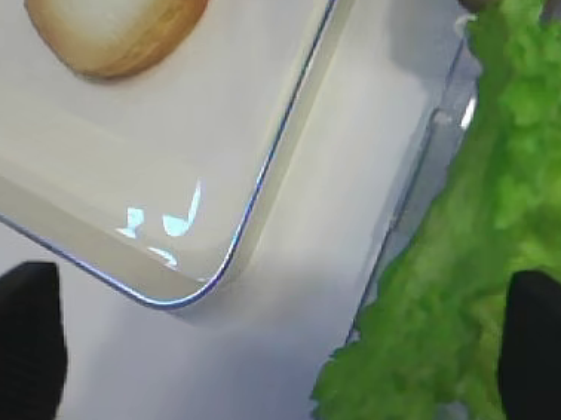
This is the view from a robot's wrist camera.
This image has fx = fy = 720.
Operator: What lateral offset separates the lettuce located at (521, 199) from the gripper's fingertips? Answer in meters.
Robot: Best guess: 0.046 meters to the right.
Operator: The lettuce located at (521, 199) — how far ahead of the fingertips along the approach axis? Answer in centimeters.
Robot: Still 2.6 centimeters.
